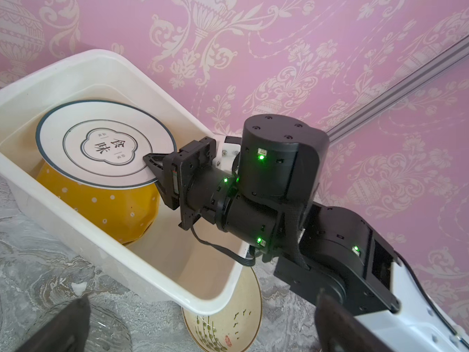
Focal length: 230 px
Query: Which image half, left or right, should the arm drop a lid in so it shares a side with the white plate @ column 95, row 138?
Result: left
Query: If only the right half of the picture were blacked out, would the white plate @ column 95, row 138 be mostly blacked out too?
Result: no
